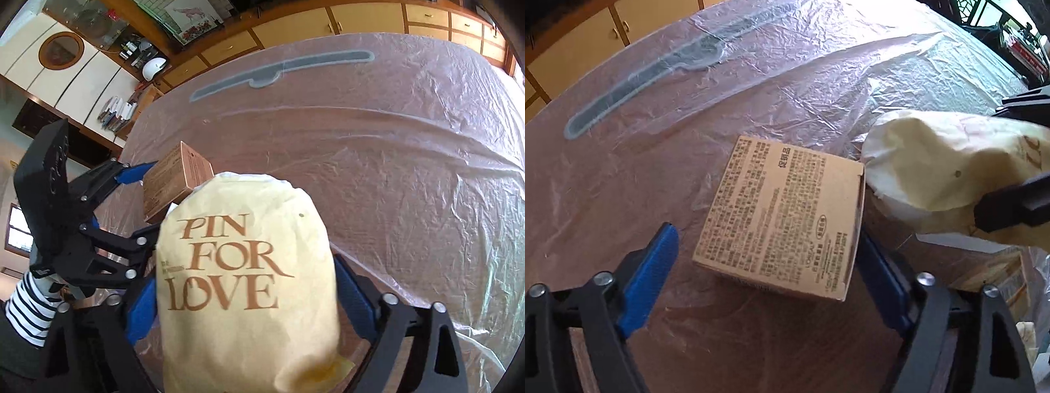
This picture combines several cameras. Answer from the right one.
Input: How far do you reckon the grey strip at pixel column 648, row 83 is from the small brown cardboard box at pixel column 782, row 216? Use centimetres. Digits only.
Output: 16.4
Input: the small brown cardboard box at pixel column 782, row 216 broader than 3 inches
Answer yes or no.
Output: No.
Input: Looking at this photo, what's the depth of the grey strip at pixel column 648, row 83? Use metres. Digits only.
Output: 0.188
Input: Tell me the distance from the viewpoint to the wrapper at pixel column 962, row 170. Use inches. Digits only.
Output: 3.0
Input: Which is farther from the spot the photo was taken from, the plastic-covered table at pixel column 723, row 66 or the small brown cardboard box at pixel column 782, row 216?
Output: plastic-covered table
